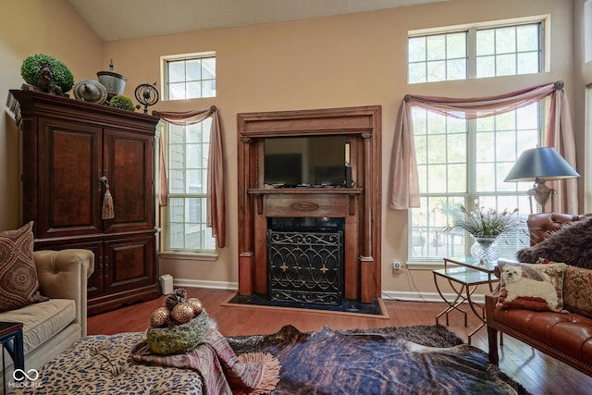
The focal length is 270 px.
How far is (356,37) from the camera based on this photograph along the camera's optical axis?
10.6ft

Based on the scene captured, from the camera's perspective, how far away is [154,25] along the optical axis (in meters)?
3.59

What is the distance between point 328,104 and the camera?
3289mm

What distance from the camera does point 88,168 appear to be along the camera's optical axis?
2.78 m

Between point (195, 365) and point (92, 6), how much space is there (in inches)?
178

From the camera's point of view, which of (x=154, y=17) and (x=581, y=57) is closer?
(x=581, y=57)

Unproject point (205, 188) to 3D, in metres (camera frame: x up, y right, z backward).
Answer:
(0.13, -1.25, -3.68)

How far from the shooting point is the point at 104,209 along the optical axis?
9.19ft

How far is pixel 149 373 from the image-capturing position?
3.82 ft

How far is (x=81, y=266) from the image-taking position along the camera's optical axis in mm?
2080

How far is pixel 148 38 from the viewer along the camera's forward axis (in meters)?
3.74

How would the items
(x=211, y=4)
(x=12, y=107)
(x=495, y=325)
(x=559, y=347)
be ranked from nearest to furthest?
(x=559, y=347) < (x=495, y=325) < (x=12, y=107) < (x=211, y=4)

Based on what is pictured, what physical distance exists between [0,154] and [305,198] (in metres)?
3.20

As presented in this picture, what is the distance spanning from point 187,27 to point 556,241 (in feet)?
14.9

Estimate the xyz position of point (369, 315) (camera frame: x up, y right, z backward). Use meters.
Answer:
(-1.22, 0.76, -2.74)

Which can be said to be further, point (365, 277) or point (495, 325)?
point (365, 277)

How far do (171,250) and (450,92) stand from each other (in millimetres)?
4126

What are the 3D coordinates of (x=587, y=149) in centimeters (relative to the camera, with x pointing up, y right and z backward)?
(49, 297, -271)

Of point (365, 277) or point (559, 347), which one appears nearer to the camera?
point (559, 347)

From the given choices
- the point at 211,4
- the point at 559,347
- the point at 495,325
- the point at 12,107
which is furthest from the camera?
the point at 211,4

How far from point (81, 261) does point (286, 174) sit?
2.08 meters

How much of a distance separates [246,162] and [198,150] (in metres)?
0.86

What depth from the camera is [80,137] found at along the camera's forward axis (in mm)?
2729
